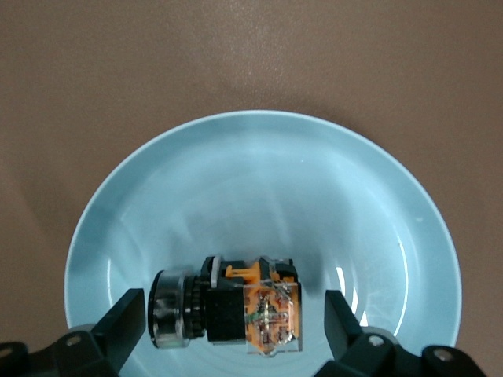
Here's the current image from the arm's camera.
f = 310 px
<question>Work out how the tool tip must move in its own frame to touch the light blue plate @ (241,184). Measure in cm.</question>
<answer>Right by 0.4 centimetres, up by 6.7 centimetres and back by 0.9 centimetres</answer>
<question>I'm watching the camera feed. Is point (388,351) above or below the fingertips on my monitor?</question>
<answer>Below</answer>
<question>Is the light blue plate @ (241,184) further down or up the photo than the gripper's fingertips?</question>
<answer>Up</answer>
